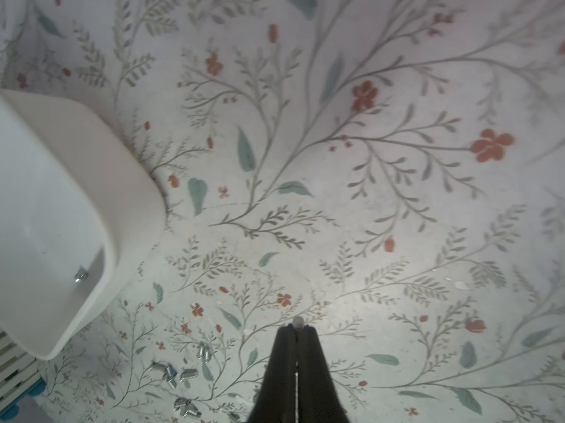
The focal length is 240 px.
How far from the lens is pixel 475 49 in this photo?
0.382 feet

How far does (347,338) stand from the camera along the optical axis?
0.204 metres

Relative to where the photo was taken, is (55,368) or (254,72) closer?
(254,72)

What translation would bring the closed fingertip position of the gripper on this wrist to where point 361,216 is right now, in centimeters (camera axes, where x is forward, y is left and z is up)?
(7.0, -5.0, 4.6)

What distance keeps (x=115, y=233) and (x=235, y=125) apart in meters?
0.108

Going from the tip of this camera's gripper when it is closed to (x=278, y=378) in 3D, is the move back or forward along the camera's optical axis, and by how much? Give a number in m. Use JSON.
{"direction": "back", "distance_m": 0.028}

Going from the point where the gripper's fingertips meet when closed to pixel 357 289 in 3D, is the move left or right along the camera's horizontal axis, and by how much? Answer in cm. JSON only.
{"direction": "right", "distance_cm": 5.4}

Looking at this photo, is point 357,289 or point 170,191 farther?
point 170,191

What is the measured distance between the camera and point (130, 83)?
0.652 feet

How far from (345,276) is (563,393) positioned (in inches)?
6.50

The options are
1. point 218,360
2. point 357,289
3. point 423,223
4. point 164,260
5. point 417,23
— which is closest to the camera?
point 417,23

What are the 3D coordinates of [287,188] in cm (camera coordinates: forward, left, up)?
(17.9, -0.5, 1.6)

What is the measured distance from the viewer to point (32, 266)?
1.023 feet

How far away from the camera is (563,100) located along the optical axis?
0.110 metres

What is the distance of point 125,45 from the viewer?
0.622ft

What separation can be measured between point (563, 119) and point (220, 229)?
232mm

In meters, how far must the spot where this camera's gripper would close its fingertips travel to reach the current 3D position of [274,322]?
0.141

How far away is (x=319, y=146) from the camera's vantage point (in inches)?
6.33

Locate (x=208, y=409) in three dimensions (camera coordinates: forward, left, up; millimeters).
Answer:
(317, 95, -238)

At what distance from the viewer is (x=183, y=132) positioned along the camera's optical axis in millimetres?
196

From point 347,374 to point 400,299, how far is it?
9.4 centimetres

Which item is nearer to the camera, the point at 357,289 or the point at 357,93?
the point at 357,93

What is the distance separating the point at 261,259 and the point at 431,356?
6.06 inches

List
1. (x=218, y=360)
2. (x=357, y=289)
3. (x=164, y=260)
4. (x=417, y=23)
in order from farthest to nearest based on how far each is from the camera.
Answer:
(x=218, y=360) > (x=164, y=260) > (x=357, y=289) > (x=417, y=23)

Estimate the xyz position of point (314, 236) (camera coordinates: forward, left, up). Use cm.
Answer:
(18.4, -2.5, -1.8)

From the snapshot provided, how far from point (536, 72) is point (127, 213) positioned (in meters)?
0.259

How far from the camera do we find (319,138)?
159 mm
